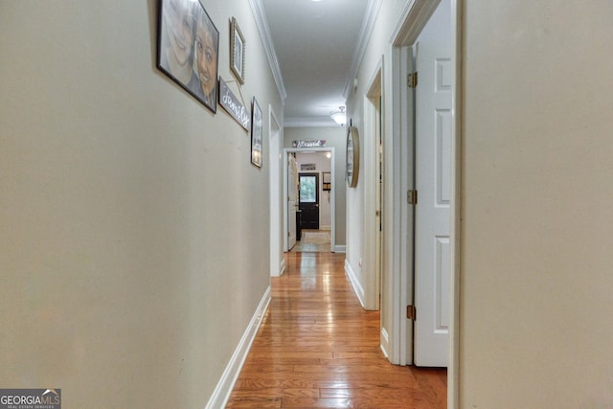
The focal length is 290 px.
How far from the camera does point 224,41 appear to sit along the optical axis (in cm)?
155

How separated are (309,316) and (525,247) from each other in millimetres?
2141

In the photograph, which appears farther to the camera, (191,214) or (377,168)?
(377,168)

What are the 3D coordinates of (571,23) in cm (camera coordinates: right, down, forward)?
(54, -37, 59)

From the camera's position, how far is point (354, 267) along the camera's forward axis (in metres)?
3.56

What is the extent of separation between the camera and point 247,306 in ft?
6.76

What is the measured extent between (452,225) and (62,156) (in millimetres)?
1116

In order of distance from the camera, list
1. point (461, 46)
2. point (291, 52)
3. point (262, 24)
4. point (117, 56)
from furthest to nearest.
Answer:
point (291, 52), point (262, 24), point (461, 46), point (117, 56)

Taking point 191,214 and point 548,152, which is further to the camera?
point 191,214

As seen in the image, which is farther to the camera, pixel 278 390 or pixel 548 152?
pixel 278 390

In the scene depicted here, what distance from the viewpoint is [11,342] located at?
47 cm

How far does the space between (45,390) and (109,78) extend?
652 mm

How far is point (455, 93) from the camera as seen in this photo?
1008 mm

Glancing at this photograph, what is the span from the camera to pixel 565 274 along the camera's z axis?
2.01 feet

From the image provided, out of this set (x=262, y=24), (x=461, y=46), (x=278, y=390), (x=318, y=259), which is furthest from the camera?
(x=318, y=259)

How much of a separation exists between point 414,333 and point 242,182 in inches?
57.7

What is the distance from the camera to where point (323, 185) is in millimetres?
10711

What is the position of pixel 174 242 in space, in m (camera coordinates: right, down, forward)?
(-0.46, 0.13, 1.01)

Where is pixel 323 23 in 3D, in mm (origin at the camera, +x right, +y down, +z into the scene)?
(148, -1602, 2561)

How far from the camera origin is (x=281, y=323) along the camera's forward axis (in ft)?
8.07

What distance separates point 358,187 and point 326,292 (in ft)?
4.12

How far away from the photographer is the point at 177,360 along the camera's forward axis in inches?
40.0

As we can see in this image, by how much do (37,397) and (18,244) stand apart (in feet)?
0.93
